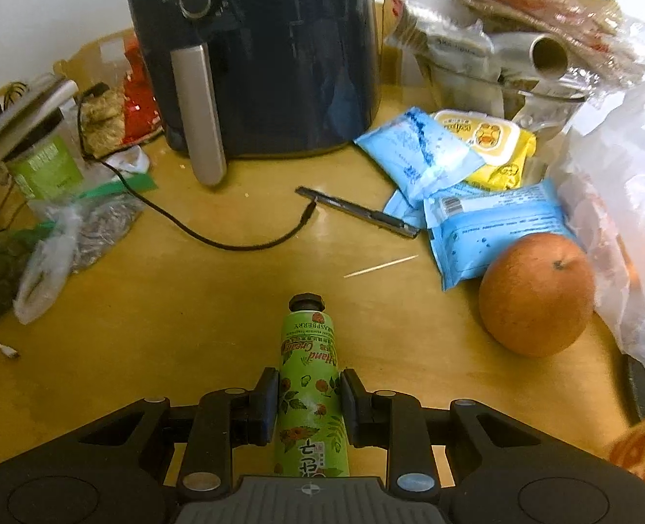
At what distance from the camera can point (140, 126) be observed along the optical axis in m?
0.463

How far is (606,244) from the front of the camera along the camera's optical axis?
211mm

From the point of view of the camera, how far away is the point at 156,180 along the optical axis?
1.279 feet

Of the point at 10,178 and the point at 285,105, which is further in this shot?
the point at 10,178

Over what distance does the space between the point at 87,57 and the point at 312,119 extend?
2.286 ft

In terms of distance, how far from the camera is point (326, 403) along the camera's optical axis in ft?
0.408

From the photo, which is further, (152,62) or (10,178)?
(10,178)

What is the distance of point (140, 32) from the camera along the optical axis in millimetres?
292

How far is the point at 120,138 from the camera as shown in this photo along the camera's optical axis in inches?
18.93

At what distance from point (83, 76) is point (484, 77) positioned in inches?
32.86

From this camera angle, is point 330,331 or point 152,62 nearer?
point 330,331

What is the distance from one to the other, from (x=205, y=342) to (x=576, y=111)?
1.367 ft

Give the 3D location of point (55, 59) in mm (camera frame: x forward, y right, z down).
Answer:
(658, -692, -556)

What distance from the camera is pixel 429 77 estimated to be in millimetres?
372

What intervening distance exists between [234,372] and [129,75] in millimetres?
437

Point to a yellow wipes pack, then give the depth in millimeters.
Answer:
(494, 146), 303 millimeters

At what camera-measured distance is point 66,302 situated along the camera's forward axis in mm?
276

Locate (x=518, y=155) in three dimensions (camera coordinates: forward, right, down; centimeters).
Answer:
(29.1, 18.0, -10.0)
